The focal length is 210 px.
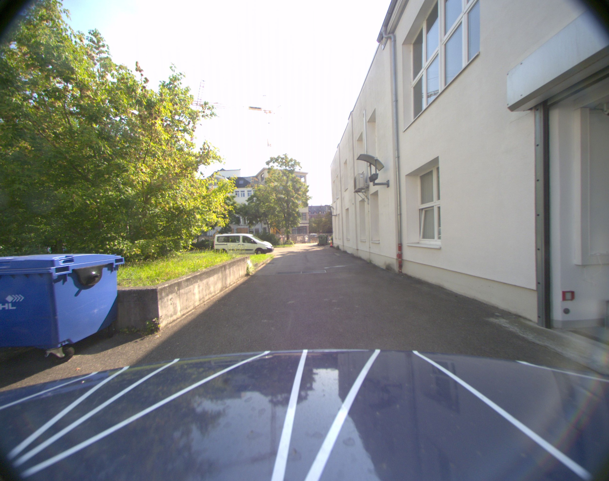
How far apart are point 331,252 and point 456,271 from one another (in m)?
14.6

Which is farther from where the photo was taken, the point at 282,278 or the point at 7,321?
the point at 282,278

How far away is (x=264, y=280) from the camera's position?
8341mm

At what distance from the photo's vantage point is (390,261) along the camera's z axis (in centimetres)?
812

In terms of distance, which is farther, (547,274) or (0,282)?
(547,274)

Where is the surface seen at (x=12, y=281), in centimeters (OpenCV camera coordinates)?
(-317, 41, 231)

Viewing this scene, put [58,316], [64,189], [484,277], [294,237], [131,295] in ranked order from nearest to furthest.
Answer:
[58,316] < [131,295] < [484,277] < [64,189] < [294,237]

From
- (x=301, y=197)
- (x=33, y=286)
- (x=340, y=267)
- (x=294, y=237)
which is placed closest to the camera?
(x=33, y=286)

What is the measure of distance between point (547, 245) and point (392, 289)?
3702 millimetres

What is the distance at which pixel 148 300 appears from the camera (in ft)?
11.2

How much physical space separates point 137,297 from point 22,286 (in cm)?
143

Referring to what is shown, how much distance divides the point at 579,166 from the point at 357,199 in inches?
390

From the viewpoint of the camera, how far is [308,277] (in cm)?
840

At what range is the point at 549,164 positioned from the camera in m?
2.99

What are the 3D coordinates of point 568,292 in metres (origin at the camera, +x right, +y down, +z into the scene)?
(3.62, 0.69, 2.94)

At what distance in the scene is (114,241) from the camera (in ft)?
20.8

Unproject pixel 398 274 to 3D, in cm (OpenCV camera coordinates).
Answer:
(331, 113, 764)

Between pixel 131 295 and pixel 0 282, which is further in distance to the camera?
pixel 131 295

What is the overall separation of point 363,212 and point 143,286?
1064cm

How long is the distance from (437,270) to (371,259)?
16.4 feet

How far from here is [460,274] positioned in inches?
183

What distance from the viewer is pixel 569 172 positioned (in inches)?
113

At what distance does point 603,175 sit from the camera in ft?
9.48
